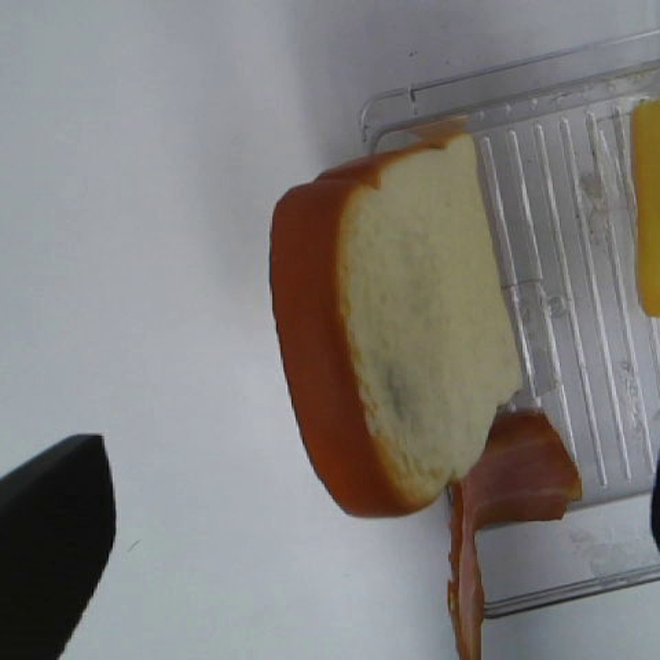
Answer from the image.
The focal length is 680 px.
### Is the bacon strip beyond where the jaws end up after a 3.8 inches advance along their pointing direction?
Yes

### With depth held fixed, what translation aligns the gripper with the bacon strip? A rough figure will do.
Lining up the fingers on the bacon strip means moving them 3 inches right and 4 inches down.

